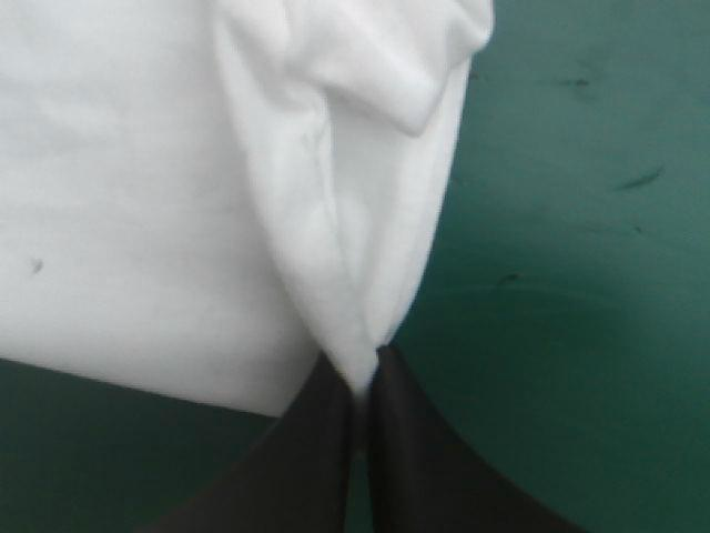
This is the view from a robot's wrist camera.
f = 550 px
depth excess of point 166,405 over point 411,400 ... 2.9 cm
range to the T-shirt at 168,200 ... 10.9 cm
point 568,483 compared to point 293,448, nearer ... point 293,448
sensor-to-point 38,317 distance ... 11.5 cm
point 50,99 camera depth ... 10.4 cm
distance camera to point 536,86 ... 9.5 cm
